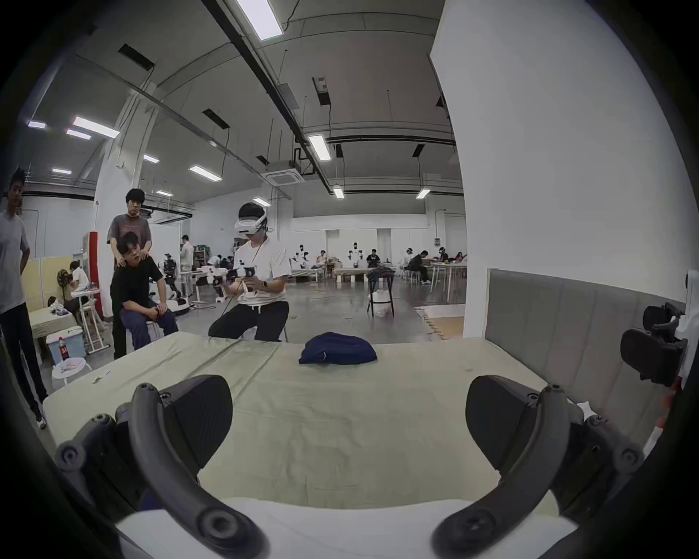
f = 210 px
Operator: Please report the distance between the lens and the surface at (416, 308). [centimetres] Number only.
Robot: 370.9
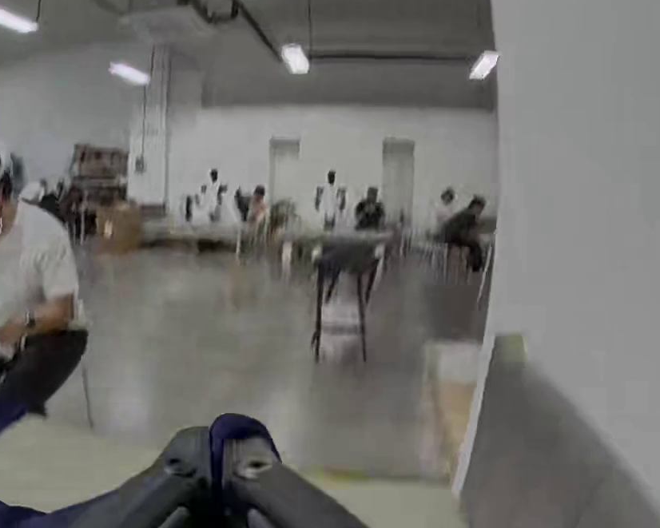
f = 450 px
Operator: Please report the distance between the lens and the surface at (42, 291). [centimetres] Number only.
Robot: 125.4
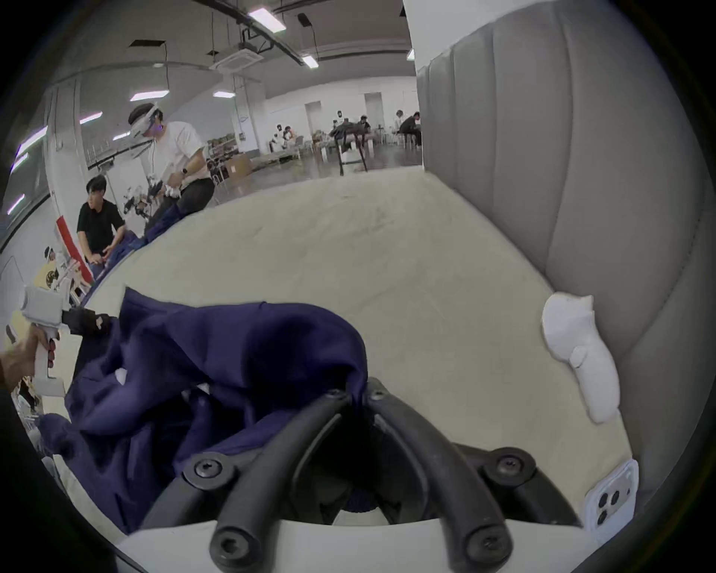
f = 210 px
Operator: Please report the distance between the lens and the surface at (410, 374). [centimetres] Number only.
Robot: 15.9
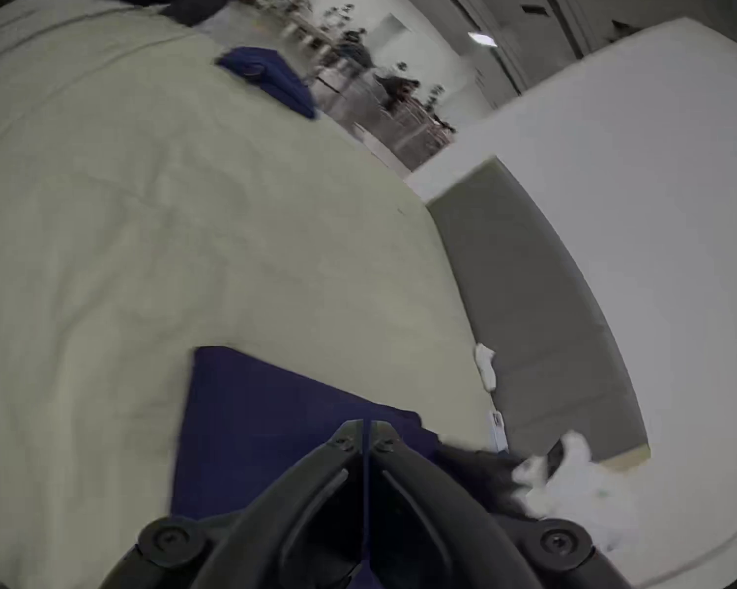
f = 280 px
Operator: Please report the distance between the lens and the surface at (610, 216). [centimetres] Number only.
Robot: 68.0
